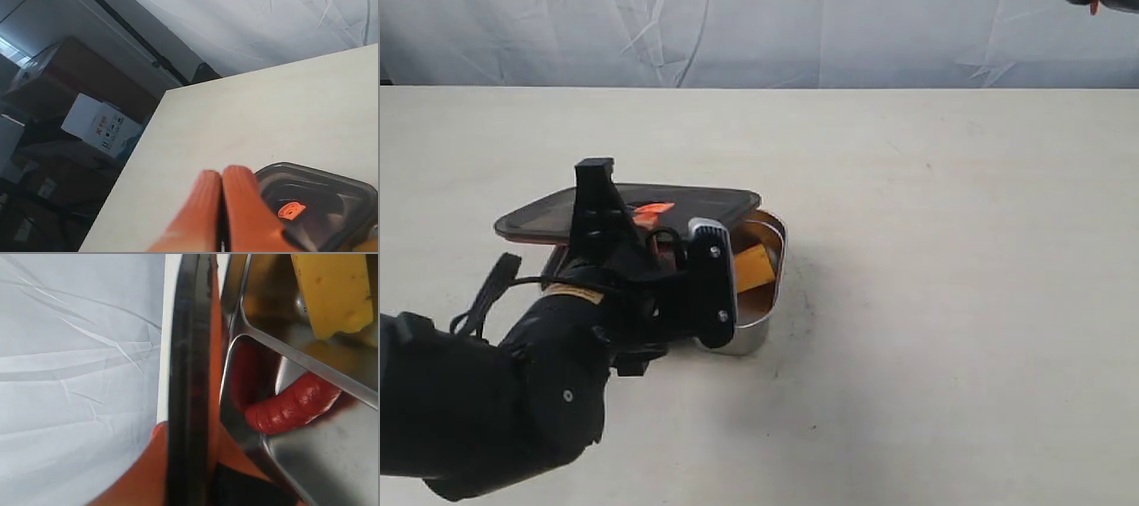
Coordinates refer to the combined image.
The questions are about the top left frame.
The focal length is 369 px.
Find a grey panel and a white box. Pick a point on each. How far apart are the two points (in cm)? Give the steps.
Grey panel: pixel (142, 19), depth ≈ 105.4 cm
White box: pixel (101, 126), depth ≈ 171.0 cm
Difference in the image plane ≈ 48.5 cm
Depth difference = 171.0 - 105.4 = 65.6 cm
Total distance = √(difference in the image plane² + depth difference²) = √(48.5² + 65.6²) = 81.6 cm
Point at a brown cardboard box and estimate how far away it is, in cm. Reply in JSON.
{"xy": [78, 71], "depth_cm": 187.9}
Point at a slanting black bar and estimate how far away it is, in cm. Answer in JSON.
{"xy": [115, 13], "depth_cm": 104.5}
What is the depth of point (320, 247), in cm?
45.0
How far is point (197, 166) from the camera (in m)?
0.810
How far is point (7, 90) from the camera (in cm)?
203.3
